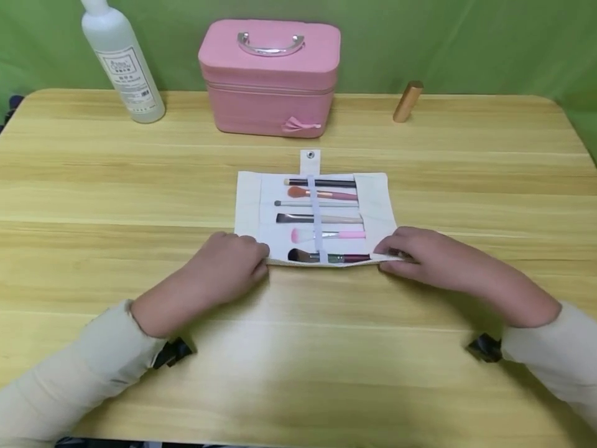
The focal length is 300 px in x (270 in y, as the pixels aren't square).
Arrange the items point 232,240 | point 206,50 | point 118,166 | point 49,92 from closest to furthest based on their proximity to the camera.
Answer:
point 232,240 < point 206,50 < point 118,166 < point 49,92

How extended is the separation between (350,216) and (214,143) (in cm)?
26.5

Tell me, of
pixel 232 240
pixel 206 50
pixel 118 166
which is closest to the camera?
pixel 232 240

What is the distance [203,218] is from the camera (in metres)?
0.43

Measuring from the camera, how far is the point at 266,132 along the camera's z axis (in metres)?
0.51

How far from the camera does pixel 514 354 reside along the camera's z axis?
303 mm

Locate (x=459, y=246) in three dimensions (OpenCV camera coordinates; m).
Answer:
(0.164, 0.025, 0.325)

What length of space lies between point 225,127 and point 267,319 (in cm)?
35.6

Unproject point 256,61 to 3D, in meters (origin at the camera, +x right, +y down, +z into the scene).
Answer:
(-0.059, -0.249, 0.409)

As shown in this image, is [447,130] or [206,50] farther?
[447,130]

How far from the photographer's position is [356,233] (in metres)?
0.43

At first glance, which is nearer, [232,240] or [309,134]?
[232,240]

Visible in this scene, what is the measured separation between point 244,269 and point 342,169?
0.857 ft

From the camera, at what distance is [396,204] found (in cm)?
46.3

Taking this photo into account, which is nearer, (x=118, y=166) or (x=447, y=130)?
(x=118, y=166)

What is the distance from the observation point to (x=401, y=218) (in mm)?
455

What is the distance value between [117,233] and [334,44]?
429 mm

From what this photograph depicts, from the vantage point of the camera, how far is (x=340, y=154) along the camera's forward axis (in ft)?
1.65

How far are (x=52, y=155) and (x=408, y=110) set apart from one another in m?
0.60

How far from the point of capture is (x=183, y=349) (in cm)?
31.8

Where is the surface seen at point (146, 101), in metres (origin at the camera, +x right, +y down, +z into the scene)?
(-0.254, -0.227, 0.477)

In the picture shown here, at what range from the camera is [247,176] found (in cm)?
46.0

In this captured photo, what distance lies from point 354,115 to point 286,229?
11.16 inches
